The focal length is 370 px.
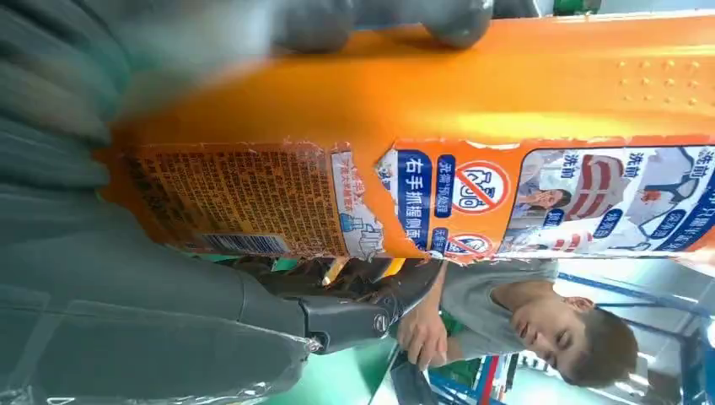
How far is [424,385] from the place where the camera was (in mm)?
848
